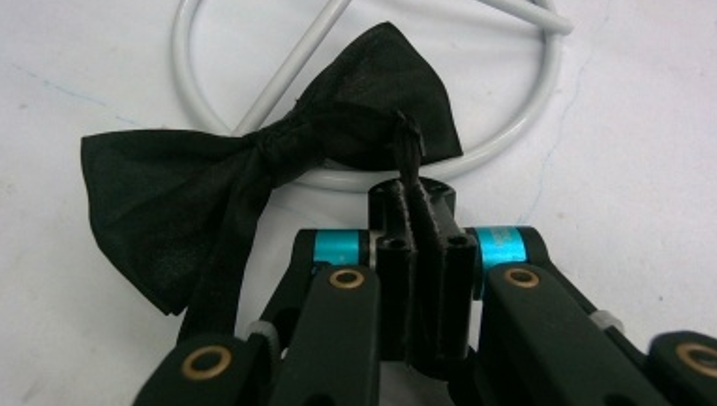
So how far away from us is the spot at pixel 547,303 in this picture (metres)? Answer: ~0.062 metres
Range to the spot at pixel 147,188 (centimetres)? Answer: ~9.4 centimetres
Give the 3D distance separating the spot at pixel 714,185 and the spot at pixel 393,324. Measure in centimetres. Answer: ~11.3 centimetres
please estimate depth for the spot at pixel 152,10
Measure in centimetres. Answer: ~15.3 centimetres
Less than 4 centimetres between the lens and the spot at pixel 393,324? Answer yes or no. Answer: no
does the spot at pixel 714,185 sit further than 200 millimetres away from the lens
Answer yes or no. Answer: no
